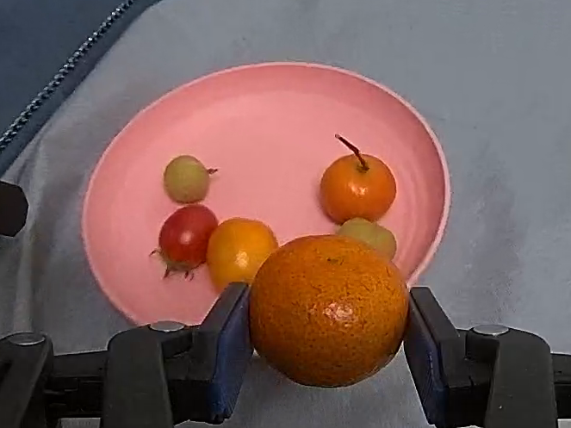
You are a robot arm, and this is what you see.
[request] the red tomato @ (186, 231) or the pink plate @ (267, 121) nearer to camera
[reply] red tomato
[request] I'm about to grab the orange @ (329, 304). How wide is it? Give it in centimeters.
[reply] 3.2
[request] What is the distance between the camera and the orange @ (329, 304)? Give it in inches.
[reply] 4.8
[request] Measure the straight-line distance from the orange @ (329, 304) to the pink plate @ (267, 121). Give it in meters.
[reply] 0.279
